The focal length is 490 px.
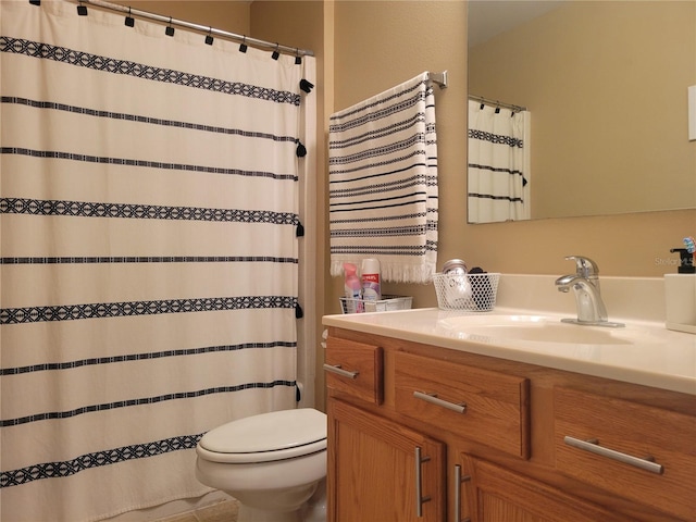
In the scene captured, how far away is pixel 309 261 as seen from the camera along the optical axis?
2.15 meters

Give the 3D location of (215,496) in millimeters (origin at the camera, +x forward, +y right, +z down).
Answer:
(2008, -539, 960)

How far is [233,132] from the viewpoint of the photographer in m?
1.99

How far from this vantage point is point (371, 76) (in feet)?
6.32

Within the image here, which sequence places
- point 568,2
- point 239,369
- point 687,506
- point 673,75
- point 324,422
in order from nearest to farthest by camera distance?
1. point 687,506
2. point 673,75
3. point 568,2
4. point 324,422
5. point 239,369

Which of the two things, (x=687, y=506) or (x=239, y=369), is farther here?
(x=239, y=369)

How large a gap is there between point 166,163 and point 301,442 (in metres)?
1.13

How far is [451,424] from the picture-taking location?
2.89 feet

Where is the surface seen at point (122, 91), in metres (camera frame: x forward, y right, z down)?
(1.78, -0.82, -0.61)

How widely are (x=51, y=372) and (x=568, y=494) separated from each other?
1644 mm

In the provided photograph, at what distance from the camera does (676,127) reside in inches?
41.5

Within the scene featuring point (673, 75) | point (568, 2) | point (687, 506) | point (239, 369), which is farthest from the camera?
point (239, 369)

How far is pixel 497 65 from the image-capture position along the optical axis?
142 cm

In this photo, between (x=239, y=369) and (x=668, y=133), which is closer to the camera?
(x=668, y=133)

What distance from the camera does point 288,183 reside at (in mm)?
2105

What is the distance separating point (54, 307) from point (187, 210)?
563mm

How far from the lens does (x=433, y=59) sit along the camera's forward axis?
5.39 ft

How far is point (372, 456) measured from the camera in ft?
3.52

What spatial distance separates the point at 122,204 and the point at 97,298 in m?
0.35

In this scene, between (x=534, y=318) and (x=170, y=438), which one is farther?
(x=170, y=438)

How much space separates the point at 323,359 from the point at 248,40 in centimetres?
137

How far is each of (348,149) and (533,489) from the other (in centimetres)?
143

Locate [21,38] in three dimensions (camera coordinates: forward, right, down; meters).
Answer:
(1.63, -1.08, -0.74)
